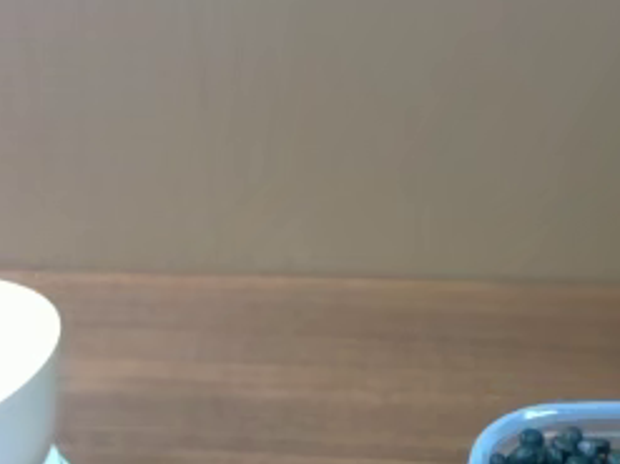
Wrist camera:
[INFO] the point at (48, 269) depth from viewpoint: 70.4 cm
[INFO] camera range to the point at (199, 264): 67.5 cm
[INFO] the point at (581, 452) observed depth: 29.9 cm
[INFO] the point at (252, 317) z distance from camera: 59.0 cm
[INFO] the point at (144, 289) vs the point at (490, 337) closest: The point at (490, 337)
